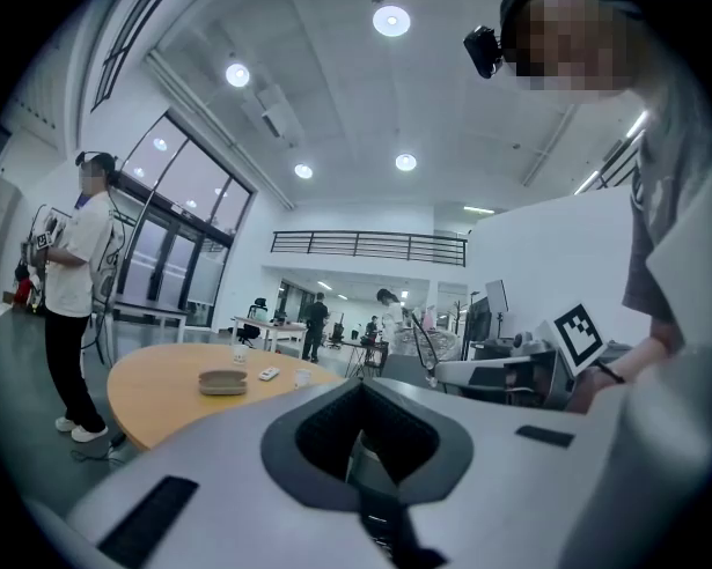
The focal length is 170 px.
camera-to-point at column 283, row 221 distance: 5.81 m
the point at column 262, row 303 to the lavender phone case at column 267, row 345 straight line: no lavender phone case in view
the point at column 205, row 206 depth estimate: 3.50 m
